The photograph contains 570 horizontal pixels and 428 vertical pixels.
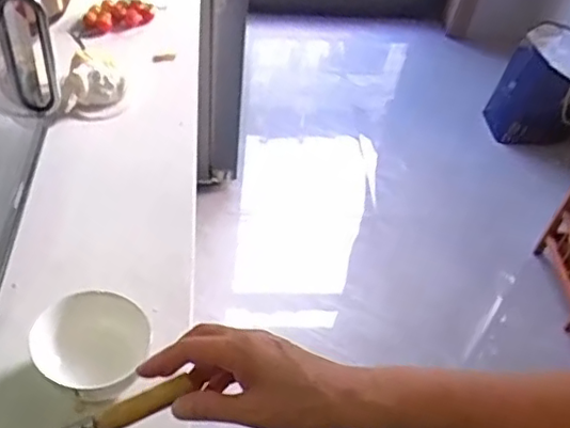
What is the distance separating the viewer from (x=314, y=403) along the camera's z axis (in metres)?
0.403

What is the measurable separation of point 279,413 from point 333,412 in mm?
35

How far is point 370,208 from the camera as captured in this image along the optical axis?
231.9 cm

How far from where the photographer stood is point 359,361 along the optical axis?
178.8cm

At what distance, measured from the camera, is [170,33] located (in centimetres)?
121.8

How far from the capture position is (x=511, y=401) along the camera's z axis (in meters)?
0.402

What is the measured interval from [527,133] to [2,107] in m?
2.091

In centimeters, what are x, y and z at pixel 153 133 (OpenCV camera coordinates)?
(-20.3, -11.5, 100.5)

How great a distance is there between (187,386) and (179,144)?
1.985ft

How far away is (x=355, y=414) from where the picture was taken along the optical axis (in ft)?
1.325

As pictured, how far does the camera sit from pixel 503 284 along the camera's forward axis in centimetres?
274.8

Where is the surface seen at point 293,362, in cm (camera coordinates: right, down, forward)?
(0.4, 9.8, 41.6)

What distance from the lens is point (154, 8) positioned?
4.036 feet

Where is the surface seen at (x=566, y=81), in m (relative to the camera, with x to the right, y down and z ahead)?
(0.958, -0.429, 2.486)

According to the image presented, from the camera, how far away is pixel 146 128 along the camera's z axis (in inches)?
39.64

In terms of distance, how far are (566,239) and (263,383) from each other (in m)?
1.905

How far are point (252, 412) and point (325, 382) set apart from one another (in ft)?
0.168
